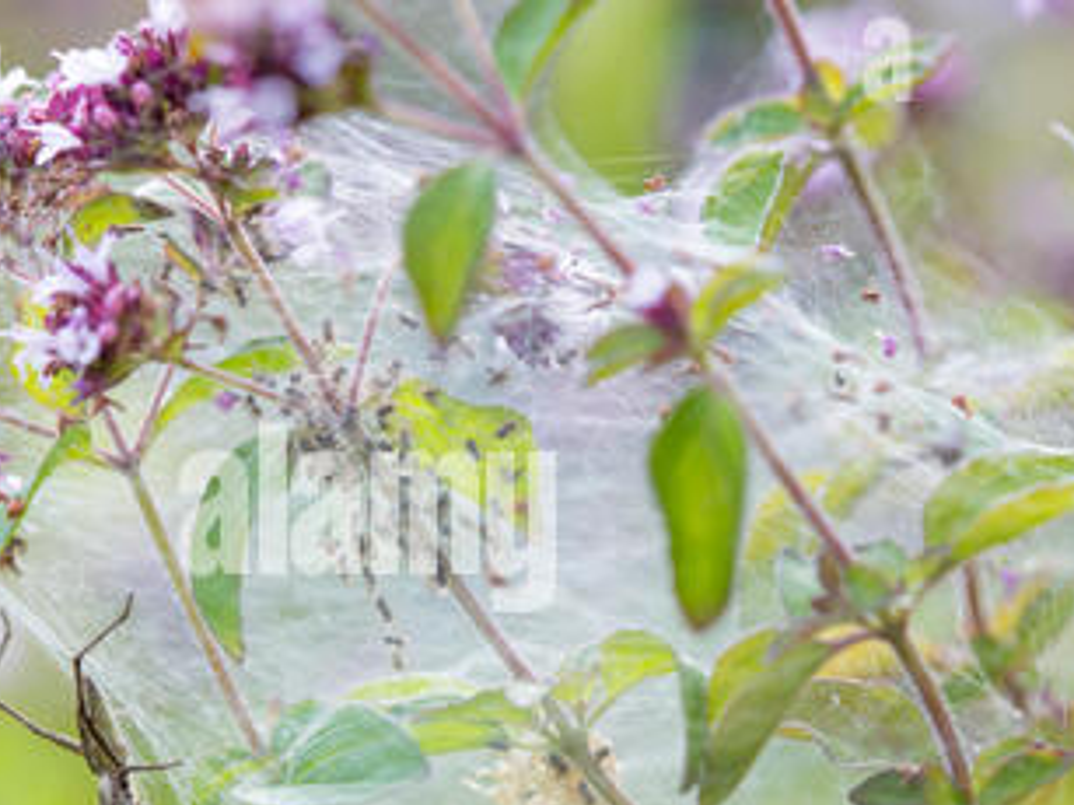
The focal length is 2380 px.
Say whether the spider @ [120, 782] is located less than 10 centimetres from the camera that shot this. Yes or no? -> no
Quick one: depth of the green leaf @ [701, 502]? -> around 21.6 centimetres
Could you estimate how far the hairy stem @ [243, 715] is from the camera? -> around 26.6 centimetres
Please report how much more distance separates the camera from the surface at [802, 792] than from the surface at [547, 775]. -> around 4.3 centimetres
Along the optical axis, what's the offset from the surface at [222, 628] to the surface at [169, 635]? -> around 4.3 centimetres
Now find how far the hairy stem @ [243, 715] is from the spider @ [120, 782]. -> around 1.8 centimetres
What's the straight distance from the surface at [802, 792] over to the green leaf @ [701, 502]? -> around 9.4 centimetres
